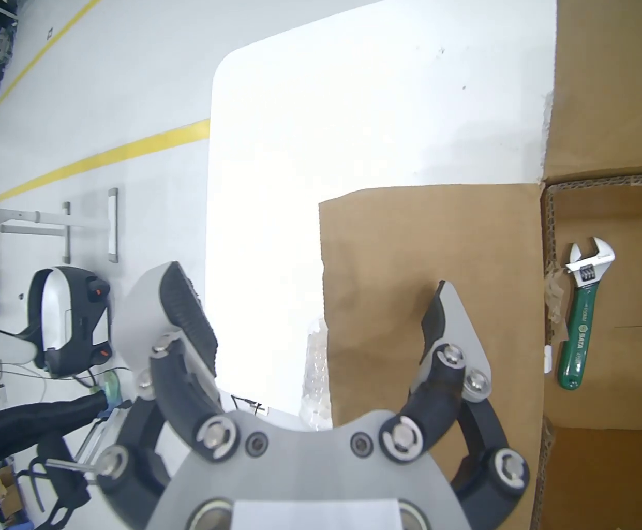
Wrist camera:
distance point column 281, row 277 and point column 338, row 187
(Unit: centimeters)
15.7 centimeters.
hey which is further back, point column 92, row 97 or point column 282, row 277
Point column 92, row 97.
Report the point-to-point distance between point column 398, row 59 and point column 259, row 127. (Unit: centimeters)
21.9 centimeters.
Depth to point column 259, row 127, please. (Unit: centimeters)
39.3 centimeters.
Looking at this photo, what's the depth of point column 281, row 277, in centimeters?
38.0 centimeters.
